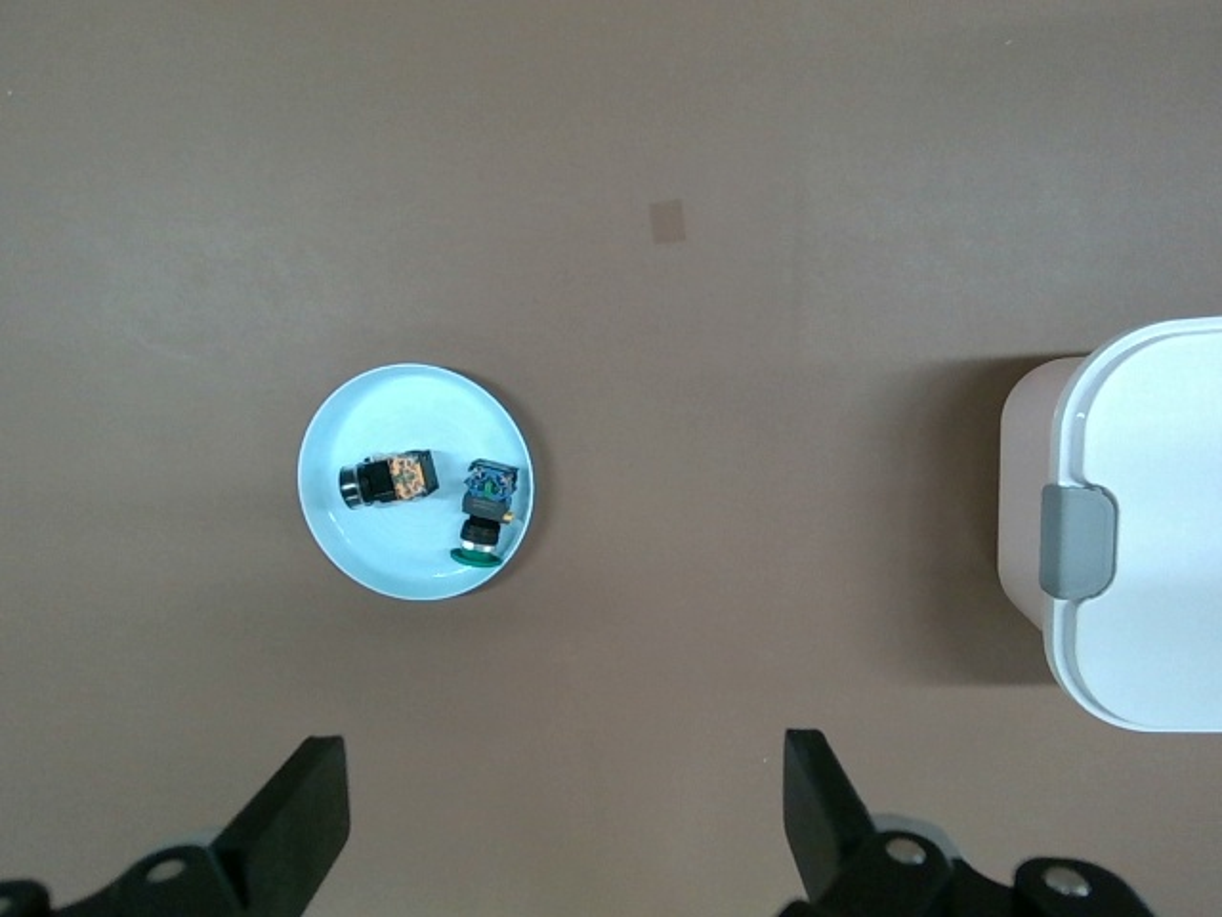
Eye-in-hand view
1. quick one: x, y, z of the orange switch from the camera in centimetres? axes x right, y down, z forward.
(-17.5, 1.2, 56.2)
